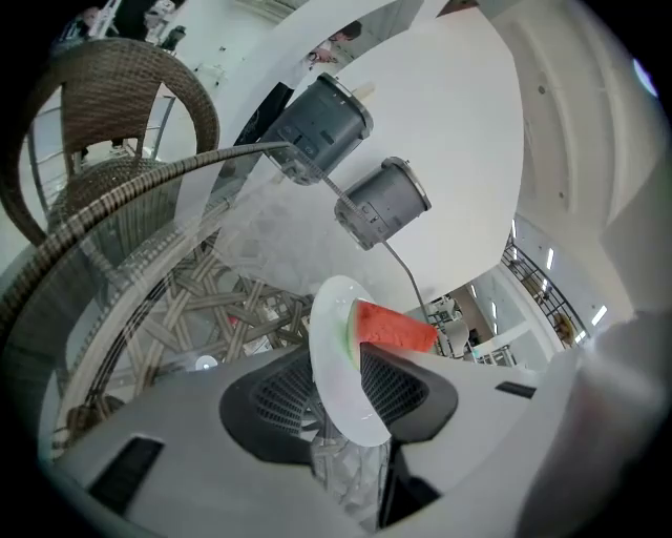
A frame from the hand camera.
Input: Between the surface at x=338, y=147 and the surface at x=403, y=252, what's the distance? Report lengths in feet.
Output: Roughly 6.0 feet.
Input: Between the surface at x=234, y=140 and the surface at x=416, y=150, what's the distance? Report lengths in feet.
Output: Roughly 6.0 feet.
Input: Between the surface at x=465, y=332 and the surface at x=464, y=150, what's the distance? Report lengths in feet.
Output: Roughly 7.2 feet.
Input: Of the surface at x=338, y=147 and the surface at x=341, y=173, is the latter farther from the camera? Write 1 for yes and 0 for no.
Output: 1
